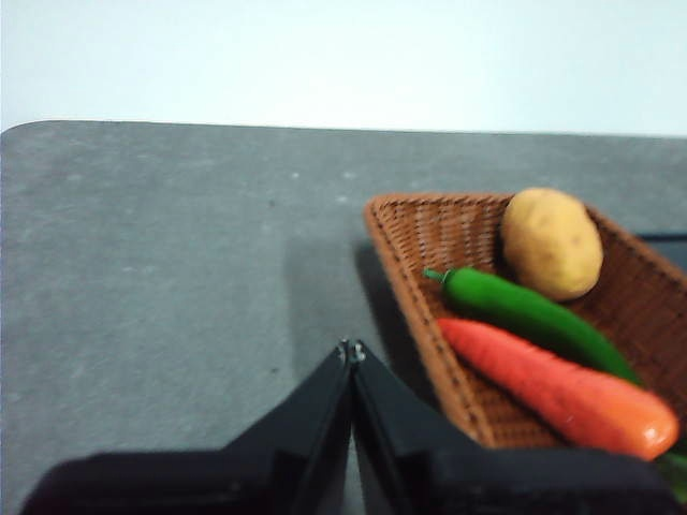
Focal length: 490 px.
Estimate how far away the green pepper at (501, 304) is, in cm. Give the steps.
Actual size ≈ 13.5 cm
Opposite edges: (422, 273), (621, 353)
Apparent size = sqrt((621 - 422)^2 + (353 - 273)^2) = 214 px
Distance = focal length * actual size / apparent size = 490 * 13.5 / 214 = 30.9 cm
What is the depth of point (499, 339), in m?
0.286
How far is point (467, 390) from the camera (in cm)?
21.2
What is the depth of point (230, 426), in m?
0.265
